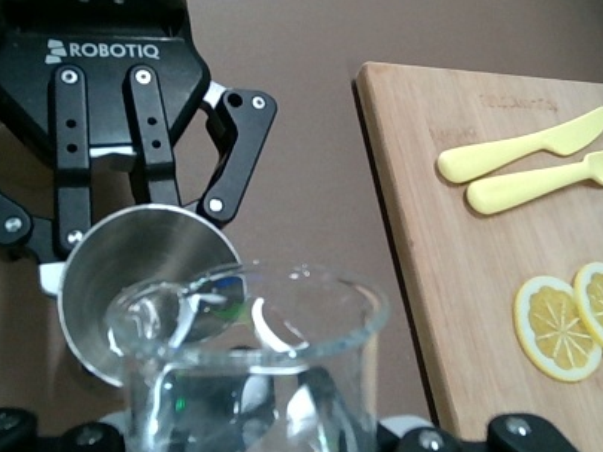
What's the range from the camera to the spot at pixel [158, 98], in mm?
around 206 millimeters
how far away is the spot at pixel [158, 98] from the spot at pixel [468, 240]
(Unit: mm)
around 204 millimeters
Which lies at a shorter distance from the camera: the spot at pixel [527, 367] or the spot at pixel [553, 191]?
the spot at pixel [527, 367]
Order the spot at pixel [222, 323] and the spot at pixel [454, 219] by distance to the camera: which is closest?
the spot at pixel [222, 323]
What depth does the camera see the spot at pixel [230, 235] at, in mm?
around 309 millimeters
